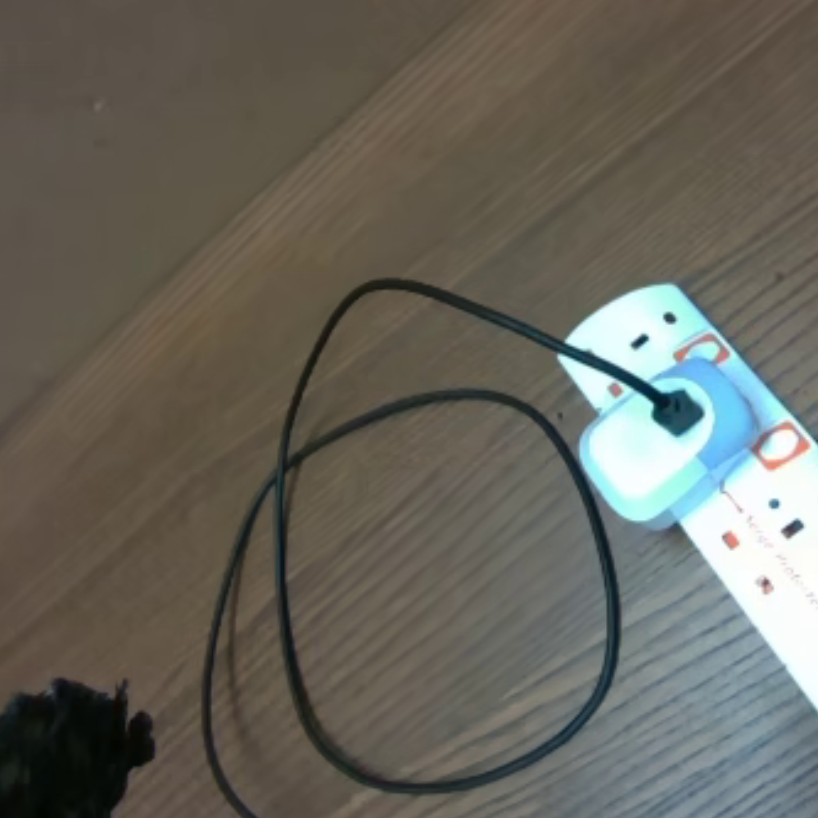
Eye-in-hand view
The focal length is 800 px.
how far is the black plug in front of gripper along the direction its pointing
Answer: About 21.3 cm
Relative to where the hand is now, is the black plug left or right?
Answer: Right
